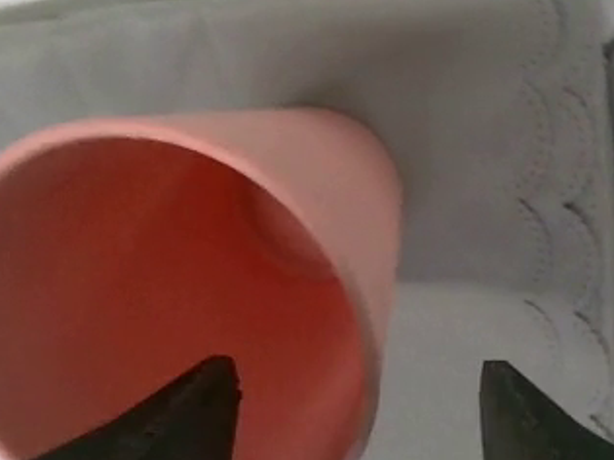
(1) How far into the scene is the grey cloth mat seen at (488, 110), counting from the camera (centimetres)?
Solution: 22.7 centimetres.
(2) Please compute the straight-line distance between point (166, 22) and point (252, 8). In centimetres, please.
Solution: 3.0 centimetres.
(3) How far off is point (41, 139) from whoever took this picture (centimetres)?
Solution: 13.9 centimetres.
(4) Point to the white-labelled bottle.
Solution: There isn't a white-labelled bottle in this view.
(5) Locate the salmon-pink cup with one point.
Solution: (162, 322)
